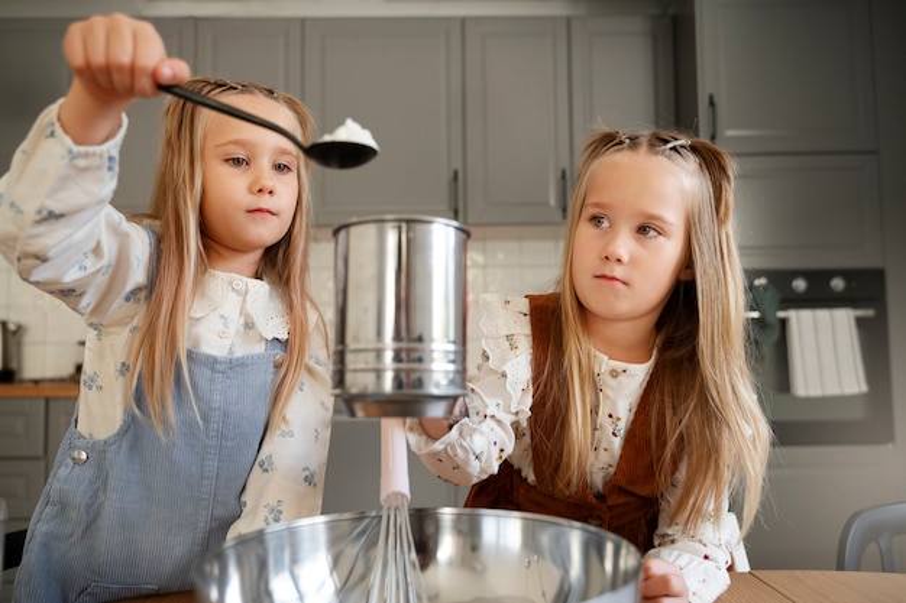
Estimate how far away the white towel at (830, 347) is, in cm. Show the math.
Edge pixels: (825, 309), (825, 396)
Actual size ≈ 23.6 cm
Apparent size = 396 - 309 = 87 px
Focal length ≈ 760 px
Distance = focal length * actual size / apparent size = 760 * 23.6 / 87 = 206.2 cm
